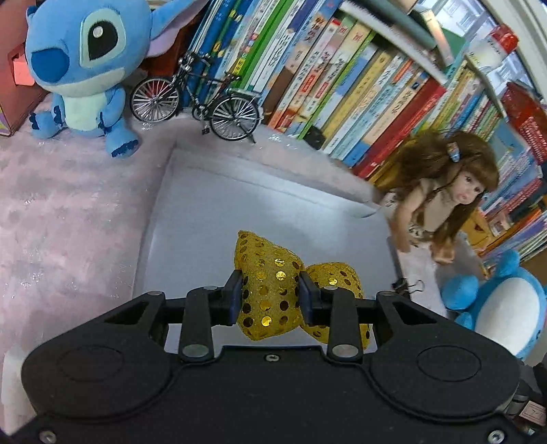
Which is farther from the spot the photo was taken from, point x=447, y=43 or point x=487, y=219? point x=487, y=219
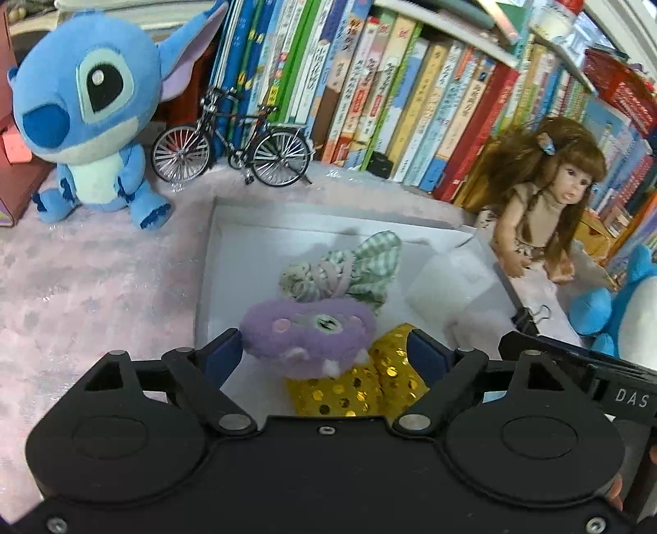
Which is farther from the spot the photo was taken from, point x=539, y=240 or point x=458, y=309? point x=539, y=240
